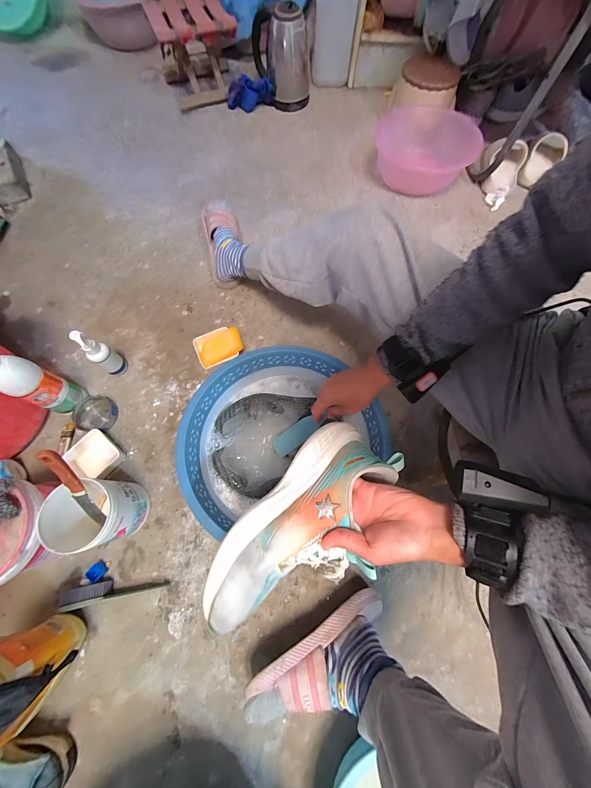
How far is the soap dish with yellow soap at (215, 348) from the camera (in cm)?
64.6
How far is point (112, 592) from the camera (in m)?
0.462
